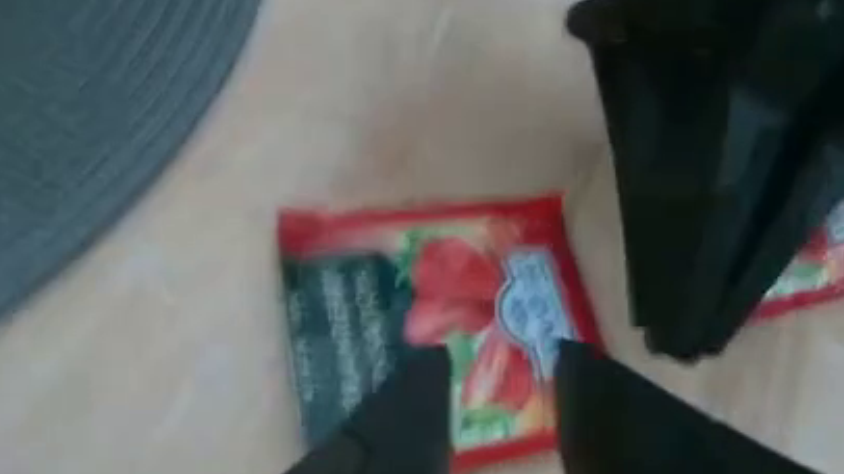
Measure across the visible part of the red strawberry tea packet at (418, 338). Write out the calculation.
Physical size ≈ 7.3 cm
Edge pixels: (291, 346), (596, 329)
Apparent size = sqrt((596 - 291)^2 + (346 - 329)^2) = 305 px
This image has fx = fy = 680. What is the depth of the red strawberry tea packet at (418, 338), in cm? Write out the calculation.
Depth = focal length * physical size / apparent size = 680 * 7.3 / 305 = 16.3 cm
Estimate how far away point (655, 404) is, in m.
0.080
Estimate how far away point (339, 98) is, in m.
0.183
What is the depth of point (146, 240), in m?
0.151
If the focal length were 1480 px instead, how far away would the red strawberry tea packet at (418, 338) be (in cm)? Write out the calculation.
Depth = focal length * physical size / apparent size = 1480 * 7.3 / 305 = 35.4 cm
